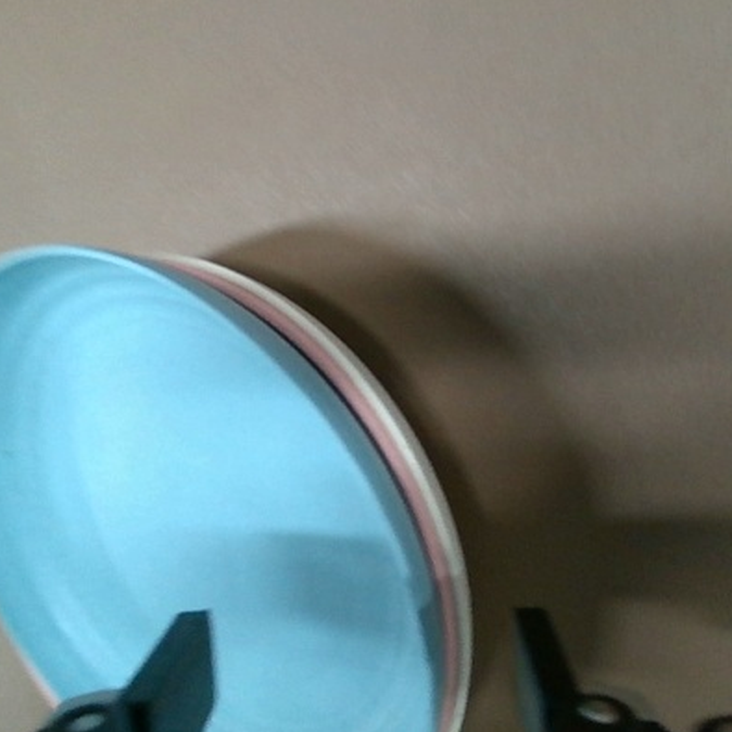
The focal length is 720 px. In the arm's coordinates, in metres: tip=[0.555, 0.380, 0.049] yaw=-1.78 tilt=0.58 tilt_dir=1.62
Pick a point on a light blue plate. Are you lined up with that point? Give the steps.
Light blue plate: pixel (149, 458)
Spot straight below the gripper: (418, 585)
Gap right in the picture ~ -0.098 m
Gap up in the picture ~ 0.016 m
Picture right, in the arm's axes = (cos(yaw), sin(yaw)) = (cos(-1.78), sin(-1.78)) = (-0.208, -0.978)
Picture up, in the arm's axes = (-sin(yaw), cos(yaw)) = (0.978, -0.208)
Move = gap right * picture right + gap up * picture up = -0.098 * (-0.208, -0.978) + 0.016 * (0.978, -0.208) = (0.036, 0.093) m
Target = tip + move = (0.555, 0.380) + (0.036, 0.093) = (0.591, 0.473) m
Distance to move = sqrt(0.036**2 + 0.093**2) = 0.100 m
Lined up (within 0.02 m)? 0.100 >= 0.02, so no
